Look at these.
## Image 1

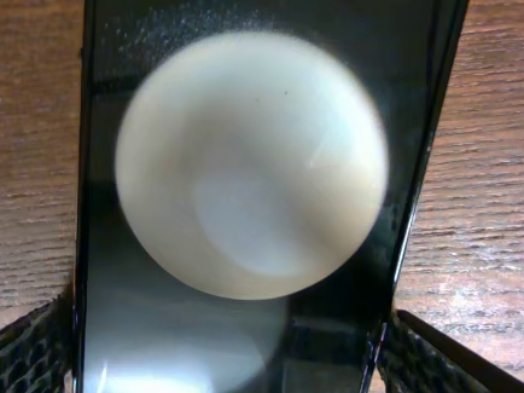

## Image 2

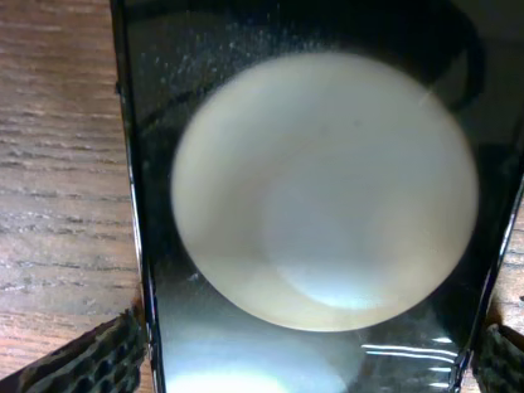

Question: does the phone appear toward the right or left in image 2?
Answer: right

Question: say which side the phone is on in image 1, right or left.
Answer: left

